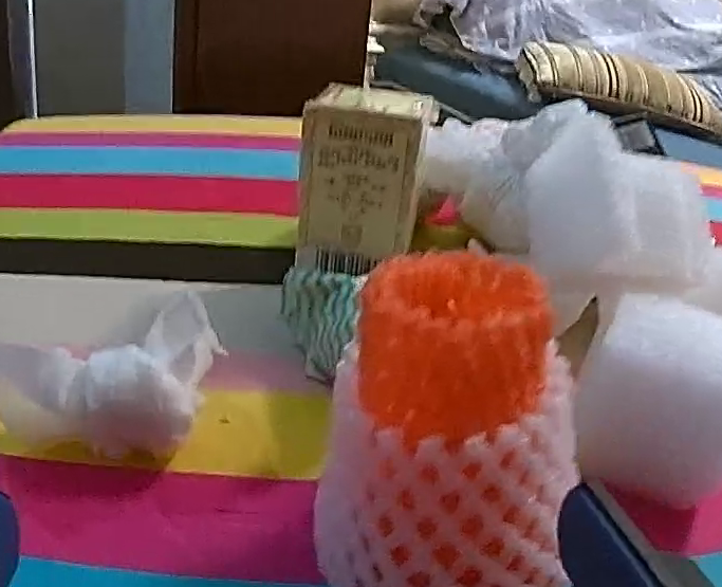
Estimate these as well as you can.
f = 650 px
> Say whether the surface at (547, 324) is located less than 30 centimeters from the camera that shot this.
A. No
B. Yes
B
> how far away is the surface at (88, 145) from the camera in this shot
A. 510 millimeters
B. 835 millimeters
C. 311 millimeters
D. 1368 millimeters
A
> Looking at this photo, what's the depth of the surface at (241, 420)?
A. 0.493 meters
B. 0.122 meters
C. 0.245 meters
C
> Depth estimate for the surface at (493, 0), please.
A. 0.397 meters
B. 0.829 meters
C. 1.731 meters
C
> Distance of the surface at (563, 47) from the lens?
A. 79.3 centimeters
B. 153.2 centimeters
B
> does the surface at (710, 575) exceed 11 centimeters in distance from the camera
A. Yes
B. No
A
